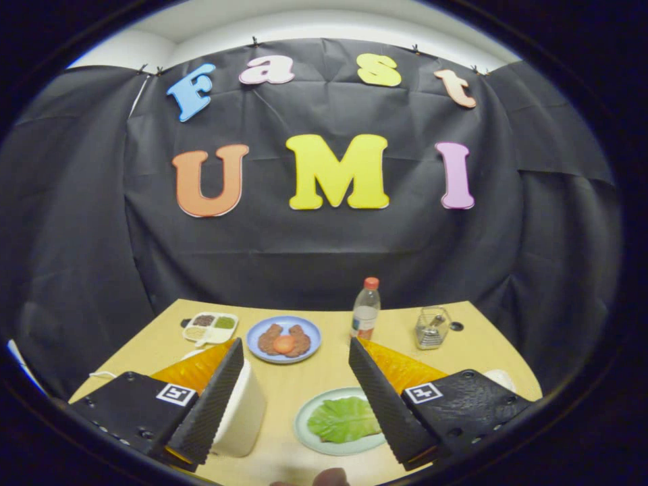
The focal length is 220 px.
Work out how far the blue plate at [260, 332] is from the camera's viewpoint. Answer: approx. 55.9 centimeters
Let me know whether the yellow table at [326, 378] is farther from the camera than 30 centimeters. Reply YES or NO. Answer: YES
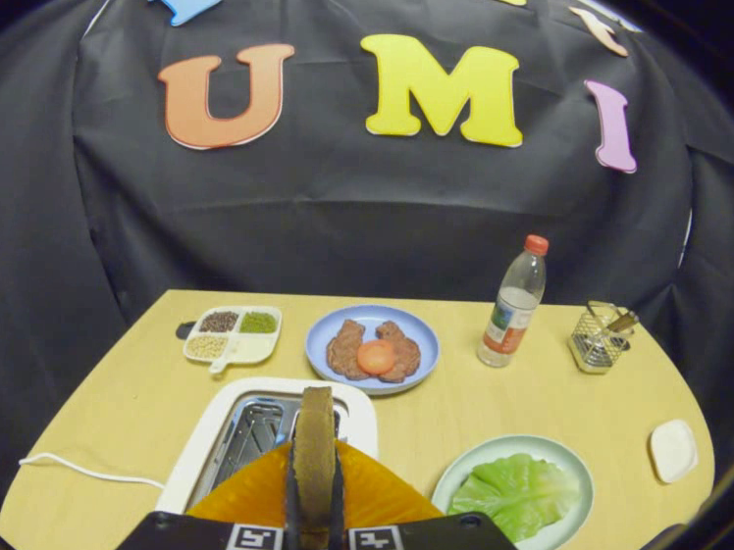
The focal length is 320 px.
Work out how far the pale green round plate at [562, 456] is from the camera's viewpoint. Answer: approx. 26.8 centimeters
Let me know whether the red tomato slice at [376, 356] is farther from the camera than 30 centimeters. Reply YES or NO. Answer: YES
